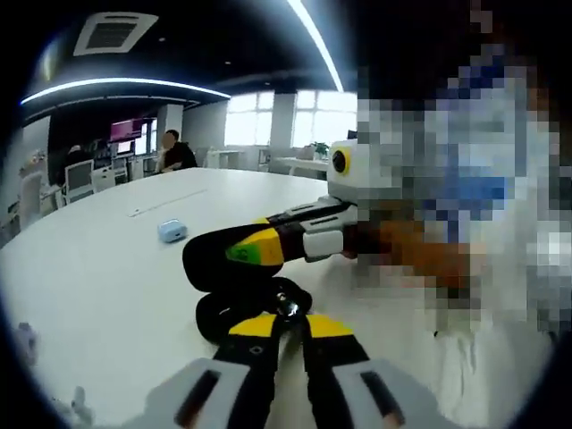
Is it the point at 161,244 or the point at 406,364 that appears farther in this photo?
the point at 161,244

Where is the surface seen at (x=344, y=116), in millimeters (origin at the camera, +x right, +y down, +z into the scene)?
(1294, -2611, 3800)

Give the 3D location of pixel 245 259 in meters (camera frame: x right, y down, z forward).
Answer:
(-0.038, 0.028, 0.155)

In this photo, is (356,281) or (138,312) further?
(356,281)

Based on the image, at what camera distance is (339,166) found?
6.97 inches

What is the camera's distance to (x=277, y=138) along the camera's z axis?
4425 millimetres

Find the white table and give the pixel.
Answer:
(107, 277)

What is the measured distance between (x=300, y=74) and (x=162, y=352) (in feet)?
14.466

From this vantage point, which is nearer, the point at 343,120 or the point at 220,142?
the point at 343,120

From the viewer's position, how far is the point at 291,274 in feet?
0.728

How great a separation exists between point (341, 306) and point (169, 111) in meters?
6.367

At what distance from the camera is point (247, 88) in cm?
384.5

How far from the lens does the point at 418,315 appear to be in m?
0.156

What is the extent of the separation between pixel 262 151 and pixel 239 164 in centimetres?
70.7

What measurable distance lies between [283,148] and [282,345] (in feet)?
15.765

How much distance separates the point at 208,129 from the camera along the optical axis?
468.0 cm

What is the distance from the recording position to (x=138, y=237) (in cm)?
25.7

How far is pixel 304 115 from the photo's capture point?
4.063 metres
